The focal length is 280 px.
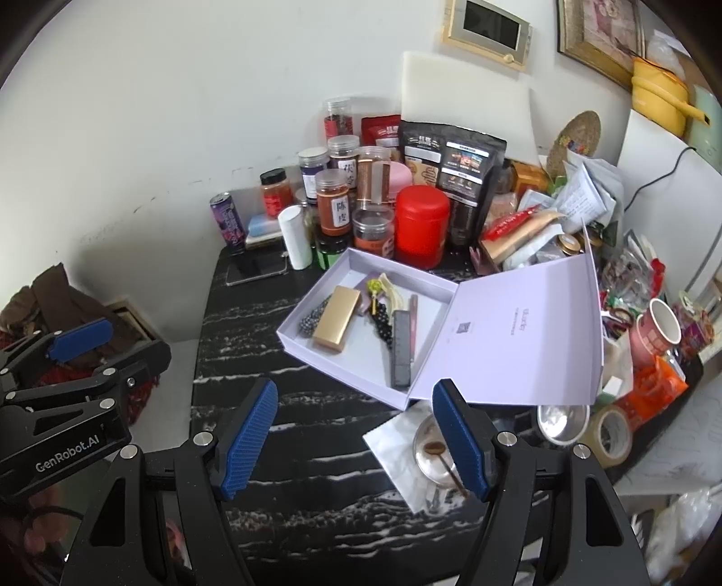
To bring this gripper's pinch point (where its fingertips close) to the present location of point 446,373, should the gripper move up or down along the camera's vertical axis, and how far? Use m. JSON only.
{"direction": "down", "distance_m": 0.043}

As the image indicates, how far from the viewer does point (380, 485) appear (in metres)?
0.312

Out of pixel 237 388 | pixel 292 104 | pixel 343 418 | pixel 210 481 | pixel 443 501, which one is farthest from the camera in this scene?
pixel 292 104

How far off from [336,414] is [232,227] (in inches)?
19.26

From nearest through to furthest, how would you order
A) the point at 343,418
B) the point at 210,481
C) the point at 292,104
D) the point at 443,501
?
the point at 210,481 < the point at 443,501 < the point at 343,418 < the point at 292,104

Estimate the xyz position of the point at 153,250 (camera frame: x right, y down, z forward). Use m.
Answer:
(-0.581, -0.165, 0.633)

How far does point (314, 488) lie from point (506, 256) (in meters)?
0.513

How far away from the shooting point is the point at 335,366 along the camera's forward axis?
1.243ft

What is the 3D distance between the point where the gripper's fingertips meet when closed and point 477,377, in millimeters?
201

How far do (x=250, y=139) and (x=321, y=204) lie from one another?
0.250 metres

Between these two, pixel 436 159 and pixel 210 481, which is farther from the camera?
pixel 436 159

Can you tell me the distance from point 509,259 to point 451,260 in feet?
0.433

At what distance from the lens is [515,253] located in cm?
46.0

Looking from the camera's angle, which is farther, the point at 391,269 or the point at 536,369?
the point at 391,269

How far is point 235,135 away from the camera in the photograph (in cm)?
47.9

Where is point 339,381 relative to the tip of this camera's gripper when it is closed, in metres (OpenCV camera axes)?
(-0.026, 0.077, 0.287)

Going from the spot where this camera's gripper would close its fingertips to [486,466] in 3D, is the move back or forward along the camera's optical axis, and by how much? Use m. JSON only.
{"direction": "back", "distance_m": 0.064}

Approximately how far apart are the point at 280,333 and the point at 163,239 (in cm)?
52.0

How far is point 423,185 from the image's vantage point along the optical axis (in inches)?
19.04

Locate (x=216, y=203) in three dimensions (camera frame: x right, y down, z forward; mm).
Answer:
(-315, -236, 545)

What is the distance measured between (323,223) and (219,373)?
332mm

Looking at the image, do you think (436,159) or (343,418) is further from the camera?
(436,159)

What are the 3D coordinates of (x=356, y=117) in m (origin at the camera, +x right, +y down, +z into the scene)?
(0.003, -0.408, 0.496)

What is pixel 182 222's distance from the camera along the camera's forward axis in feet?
1.968

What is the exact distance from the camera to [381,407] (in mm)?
385

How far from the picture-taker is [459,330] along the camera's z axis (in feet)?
1.168

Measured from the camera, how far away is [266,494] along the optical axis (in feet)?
1.010
